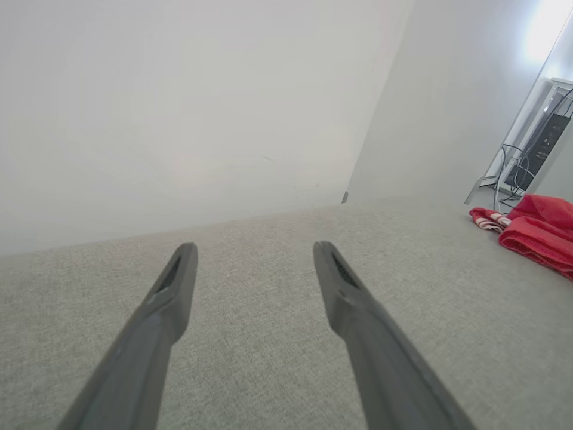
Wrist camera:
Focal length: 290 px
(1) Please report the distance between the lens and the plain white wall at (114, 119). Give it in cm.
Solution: 32.6 cm
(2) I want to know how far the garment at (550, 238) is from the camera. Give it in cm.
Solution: 36.7 cm
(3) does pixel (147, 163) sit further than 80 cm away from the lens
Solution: no
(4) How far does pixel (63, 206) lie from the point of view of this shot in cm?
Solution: 33.0 cm
